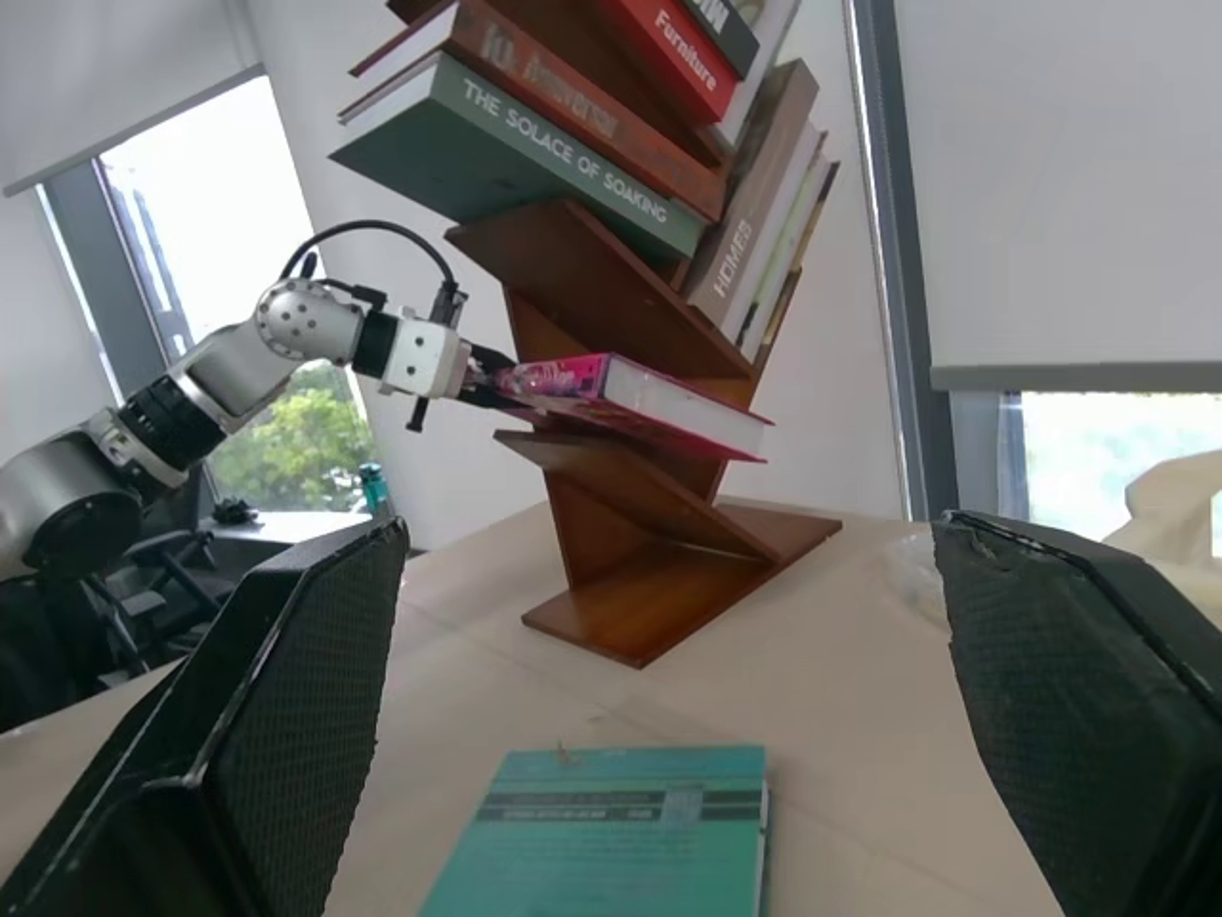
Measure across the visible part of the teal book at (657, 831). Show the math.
True size ~ 16.3 cm
Endpoints: (466, 831), (768, 831)
Apparent size = 768 - 466 = 302 px
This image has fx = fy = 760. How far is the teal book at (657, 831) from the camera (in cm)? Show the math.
Depth = focal length * true size / apparent size = 760 * 16.3 / 302 = 41.0 cm
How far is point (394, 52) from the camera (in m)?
0.474
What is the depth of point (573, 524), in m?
0.728
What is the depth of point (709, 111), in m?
0.549
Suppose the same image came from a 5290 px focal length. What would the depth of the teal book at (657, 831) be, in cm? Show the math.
Depth = focal length * true size / apparent size = 5290 * 16.3 / 302 = 285.5 cm
